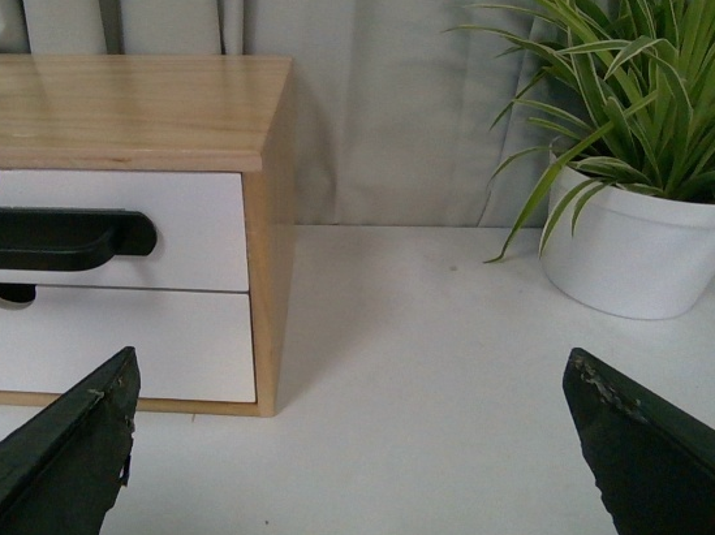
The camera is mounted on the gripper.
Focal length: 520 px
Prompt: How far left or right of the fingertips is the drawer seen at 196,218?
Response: 67 mm to the left or so.

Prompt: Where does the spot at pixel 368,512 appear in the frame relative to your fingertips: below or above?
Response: The spot at pixel 368,512 appears below the fingertips in the frame.

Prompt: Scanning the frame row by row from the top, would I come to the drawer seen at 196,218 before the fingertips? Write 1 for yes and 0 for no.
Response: 1.

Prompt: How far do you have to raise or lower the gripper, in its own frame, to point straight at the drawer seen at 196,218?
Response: It's 66 mm down in the gripper's frame.

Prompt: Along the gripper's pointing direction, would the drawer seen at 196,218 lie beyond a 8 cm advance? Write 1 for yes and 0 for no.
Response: 1

